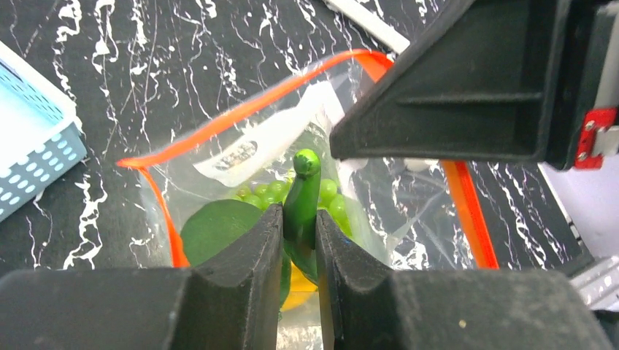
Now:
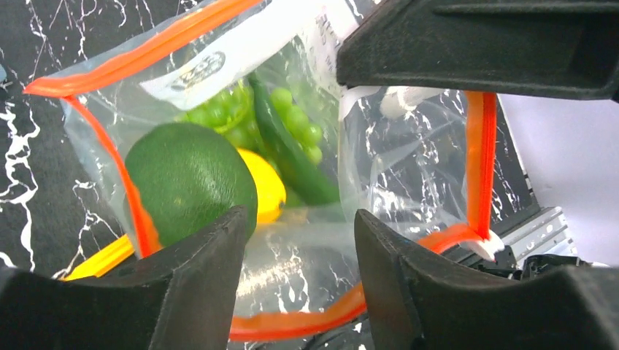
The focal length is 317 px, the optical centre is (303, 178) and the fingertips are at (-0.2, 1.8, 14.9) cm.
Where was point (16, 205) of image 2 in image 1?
[84, 261]
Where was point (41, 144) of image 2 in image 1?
[107, 208]
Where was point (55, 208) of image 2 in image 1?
[114, 262]
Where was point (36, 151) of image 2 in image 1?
[103, 213]
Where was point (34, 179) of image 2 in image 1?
[100, 237]
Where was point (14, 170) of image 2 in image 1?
[85, 230]
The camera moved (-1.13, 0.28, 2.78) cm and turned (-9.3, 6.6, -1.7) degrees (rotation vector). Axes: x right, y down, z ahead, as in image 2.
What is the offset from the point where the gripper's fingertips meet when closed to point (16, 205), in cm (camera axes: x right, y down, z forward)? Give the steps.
Match in image 1: (84, 261)
Lens distortion: small
Corrected for the turn = (84, 261) rotated by (9.3, -6.6, 1.7) degrees = (31, 205)
Shift in x = 31 - 16 = 15 px
Pixels from centre = 31 - 303 = -272 px
Depth = (focal length * move right - pixels from centre * move ahead) / shift = (317 * (-1.13) - (-272) * 2.78) / 15 = (-358.21 - (-756.16)) / 15 = 397.95 / 15 = 26.5 cm
Right of the camera ≈ -24.5 cm
Down from the camera ≈ 2.4 cm
From the fingertips = (right, down, depth) - fingertips = (-24.5, 2.4, 26.5) - (-0.2, 1.8, 14.9) = (-24.3, 0.6, 11.6) cm
Between the fingers? no
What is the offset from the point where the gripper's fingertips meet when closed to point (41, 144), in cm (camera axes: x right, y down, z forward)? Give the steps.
Match in image 1: (107, 208)
Lens distortion: small, but the shift is too small to rely on once the turn is undone
Depth ≈ 27.3 cm
Right of the camera ≈ -23.0 cm
Down from the camera ≈ -2.9 cm
From the fingertips = (right, down, depth) - fingertips = (-23.0, -2.9, 27.3) - (-0.2, 1.8, 14.9) = (-22.8, -4.7, 12.4) cm
Between the fingers? no
